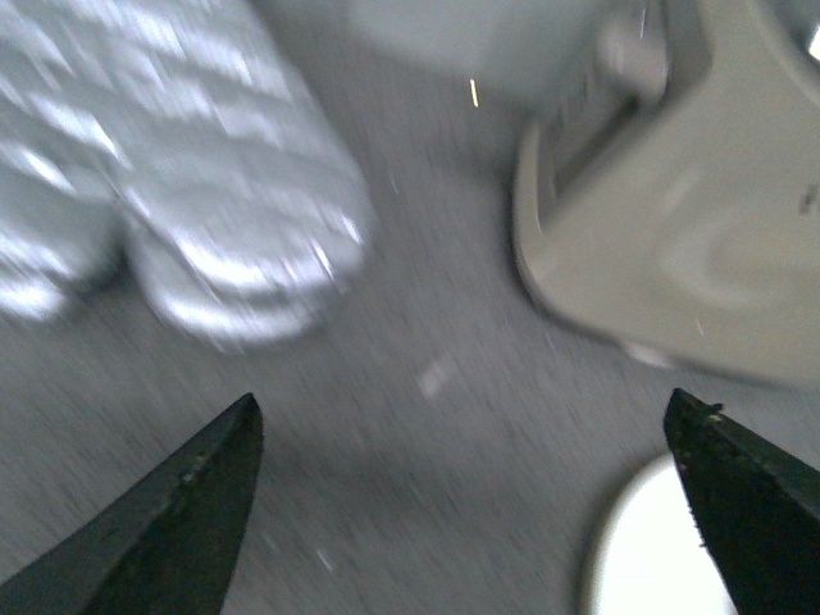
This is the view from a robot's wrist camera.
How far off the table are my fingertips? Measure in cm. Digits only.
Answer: 14.2
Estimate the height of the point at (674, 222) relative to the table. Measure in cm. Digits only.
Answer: 10.9
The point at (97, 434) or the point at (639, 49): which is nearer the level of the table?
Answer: point at (97, 434)
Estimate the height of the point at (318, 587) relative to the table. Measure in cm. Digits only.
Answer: 0.0
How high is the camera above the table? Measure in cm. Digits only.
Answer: 23.2
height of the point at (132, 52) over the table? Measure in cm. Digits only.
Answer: 3.1
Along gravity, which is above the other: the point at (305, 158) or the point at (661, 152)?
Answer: point at (661, 152)
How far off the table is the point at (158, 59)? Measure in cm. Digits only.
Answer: 3.2
